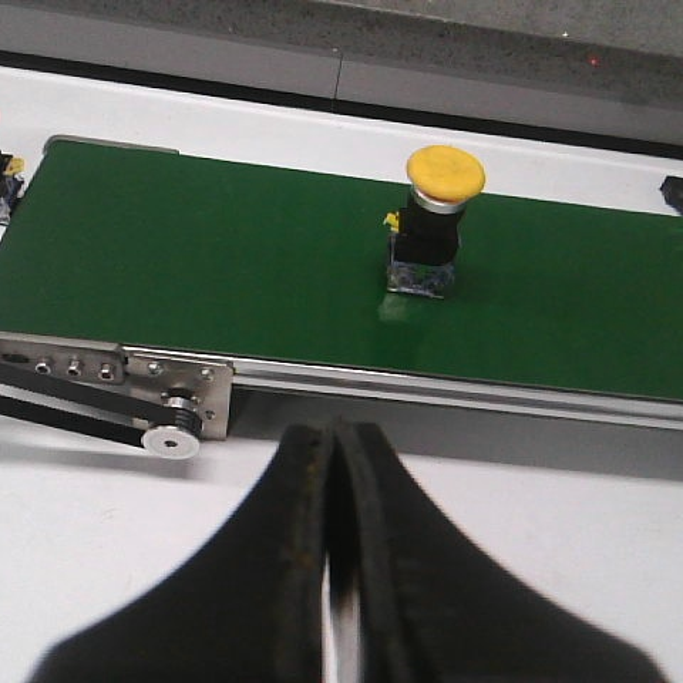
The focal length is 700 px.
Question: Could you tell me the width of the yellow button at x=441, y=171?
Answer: About 3.6 cm

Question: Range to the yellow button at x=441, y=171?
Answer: About 32.7 cm

